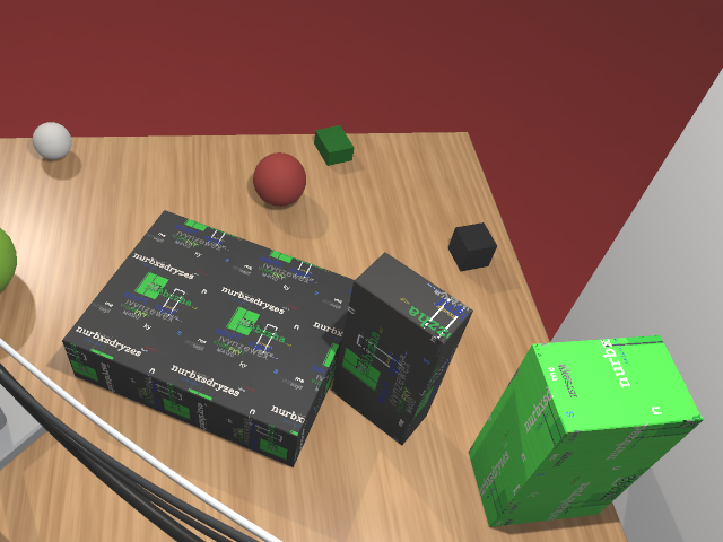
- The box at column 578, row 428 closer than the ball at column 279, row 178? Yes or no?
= Yes.
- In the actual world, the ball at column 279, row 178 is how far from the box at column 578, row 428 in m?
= 0.40
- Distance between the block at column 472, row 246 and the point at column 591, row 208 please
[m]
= 1.47
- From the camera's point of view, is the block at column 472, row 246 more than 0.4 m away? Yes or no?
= Yes.
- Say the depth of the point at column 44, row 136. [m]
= 0.72
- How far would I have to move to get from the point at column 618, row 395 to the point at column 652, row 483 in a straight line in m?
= 0.71
